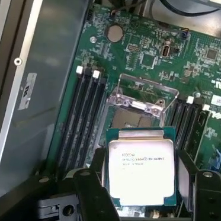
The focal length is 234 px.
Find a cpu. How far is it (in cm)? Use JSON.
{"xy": [140, 171], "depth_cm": 13.4}
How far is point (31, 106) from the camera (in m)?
0.200
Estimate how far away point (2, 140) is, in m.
0.144
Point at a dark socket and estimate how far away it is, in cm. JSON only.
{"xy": [138, 111], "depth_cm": 29.0}
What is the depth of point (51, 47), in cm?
21.2
